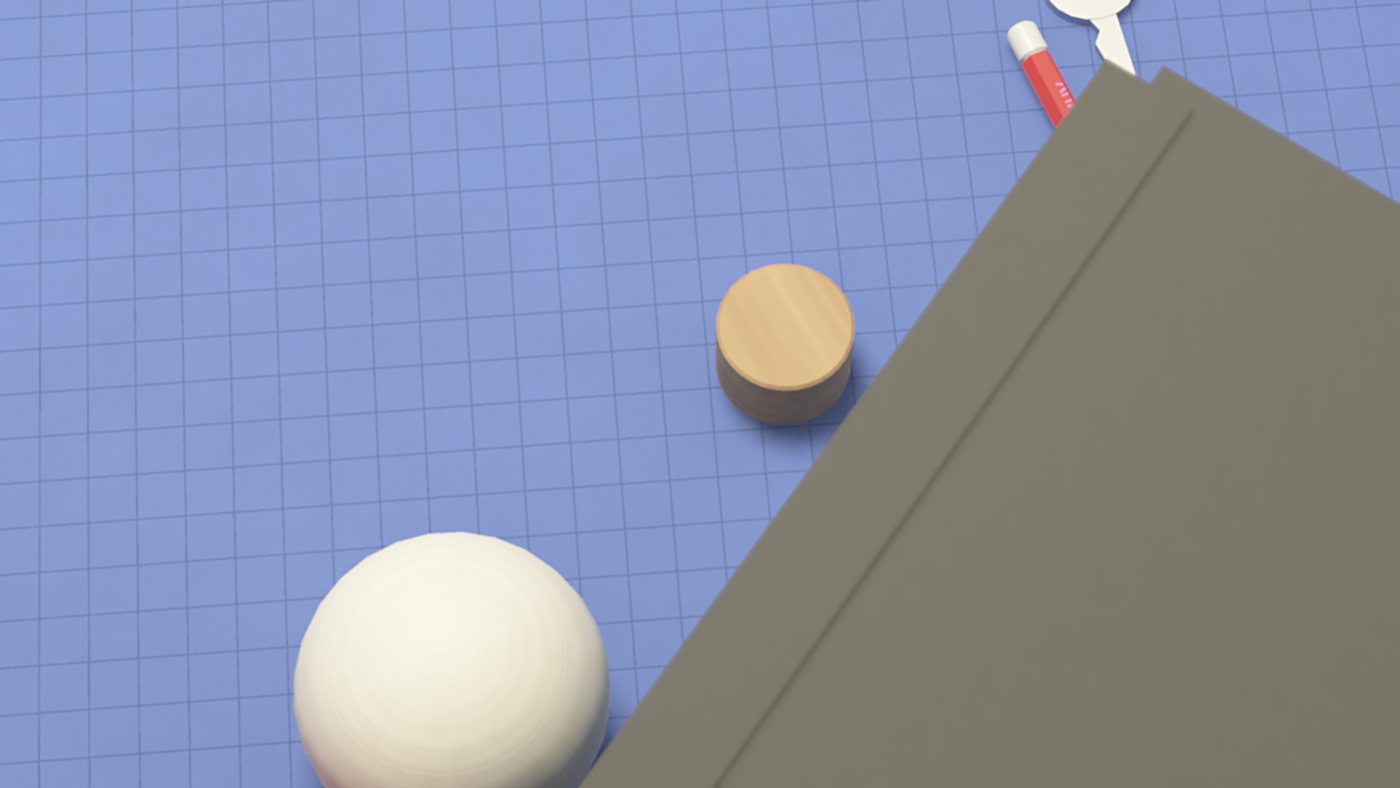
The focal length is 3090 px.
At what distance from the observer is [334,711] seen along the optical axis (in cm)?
62.8

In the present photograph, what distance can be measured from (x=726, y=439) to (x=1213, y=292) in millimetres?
339

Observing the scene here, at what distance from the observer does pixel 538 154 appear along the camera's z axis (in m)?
0.739

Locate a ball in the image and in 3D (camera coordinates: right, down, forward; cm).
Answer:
(452, 672), at (-5.0, 5.6, 62.1)

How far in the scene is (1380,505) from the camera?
36.8cm

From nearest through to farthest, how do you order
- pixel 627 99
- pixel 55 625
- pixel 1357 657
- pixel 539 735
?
pixel 1357 657 < pixel 539 735 < pixel 55 625 < pixel 627 99

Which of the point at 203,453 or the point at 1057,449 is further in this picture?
the point at 203,453

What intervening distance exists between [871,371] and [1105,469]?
13.74 inches

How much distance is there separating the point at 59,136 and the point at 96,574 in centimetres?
11.2

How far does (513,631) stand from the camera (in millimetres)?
627

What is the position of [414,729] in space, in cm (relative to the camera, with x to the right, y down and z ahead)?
(-5.7, 6.7, 62.0)

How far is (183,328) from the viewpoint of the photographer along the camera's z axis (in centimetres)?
72.2

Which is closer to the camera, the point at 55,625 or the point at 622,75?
the point at 55,625

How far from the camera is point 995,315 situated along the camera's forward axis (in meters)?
0.377

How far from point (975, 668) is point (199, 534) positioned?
37.2cm

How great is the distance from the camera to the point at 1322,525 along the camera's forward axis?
0.367 m

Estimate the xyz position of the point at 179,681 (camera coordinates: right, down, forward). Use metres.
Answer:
(-0.116, 0.064, 0.689)

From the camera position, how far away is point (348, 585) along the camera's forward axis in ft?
2.103
